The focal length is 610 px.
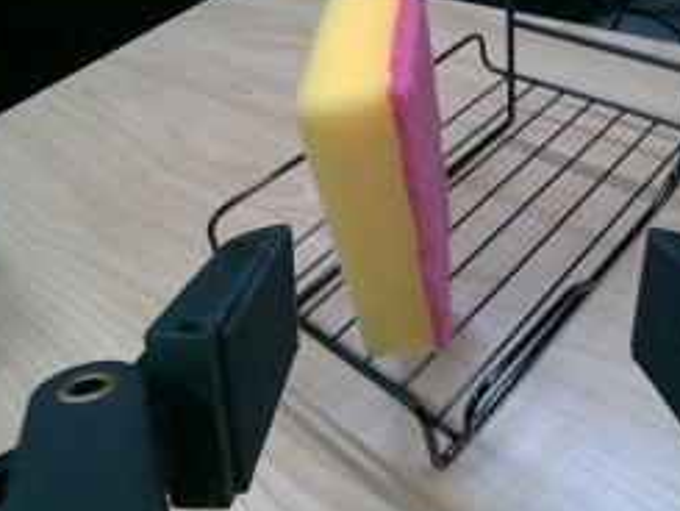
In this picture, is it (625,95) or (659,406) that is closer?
(659,406)

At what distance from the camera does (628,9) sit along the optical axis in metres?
1.638

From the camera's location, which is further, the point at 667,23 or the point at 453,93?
the point at 667,23

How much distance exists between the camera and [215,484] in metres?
0.077

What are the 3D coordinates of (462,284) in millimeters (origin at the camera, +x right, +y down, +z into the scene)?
(58, 14, 281)

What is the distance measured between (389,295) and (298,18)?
40.2cm

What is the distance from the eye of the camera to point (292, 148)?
0.390m

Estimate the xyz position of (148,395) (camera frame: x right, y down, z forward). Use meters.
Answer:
(-0.022, 0.016, 0.074)

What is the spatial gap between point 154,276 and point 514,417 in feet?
0.671

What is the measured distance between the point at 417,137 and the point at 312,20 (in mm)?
406

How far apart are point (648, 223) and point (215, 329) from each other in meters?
0.263

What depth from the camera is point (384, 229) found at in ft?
0.556

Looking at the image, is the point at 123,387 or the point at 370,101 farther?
the point at 370,101

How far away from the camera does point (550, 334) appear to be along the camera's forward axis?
9.72 inches

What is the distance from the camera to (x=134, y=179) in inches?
15.97

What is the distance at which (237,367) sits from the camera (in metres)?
0.076

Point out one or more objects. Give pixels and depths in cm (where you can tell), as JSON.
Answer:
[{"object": "yellow-and-pink sponge", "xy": [378, 168], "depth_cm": 15.4}, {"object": "black wire rack", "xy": [587, 215]}]

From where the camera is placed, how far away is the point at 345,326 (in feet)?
0.910
